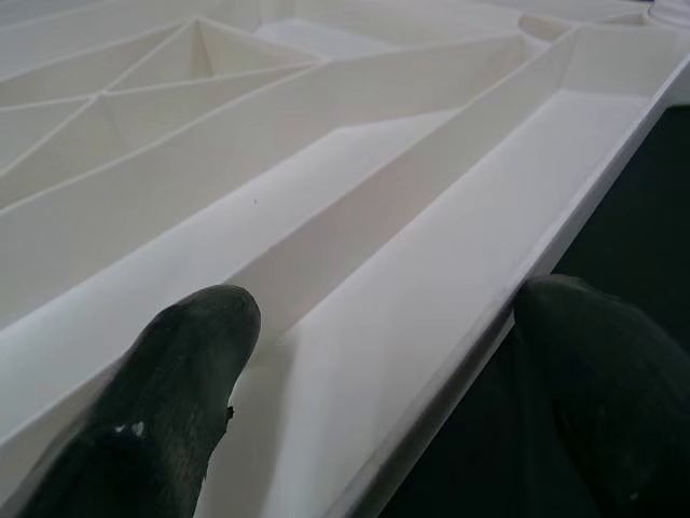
How far into the scene is point [527, 254], counting from the camera, in m? Return JSON.
Answer: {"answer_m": 0.118}
How far into the scene is point [426, 312], counting from the camera, in m? Return JSON.
Answer: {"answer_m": 0.123}
How far into the scene is point [535, 157], counting from the camera, in m? Return JSON.
Answer: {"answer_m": 0.166}
How far into the scene is point [284, 178], counting from the camera, in m? Return JSON.
Answer: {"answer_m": 0.170}
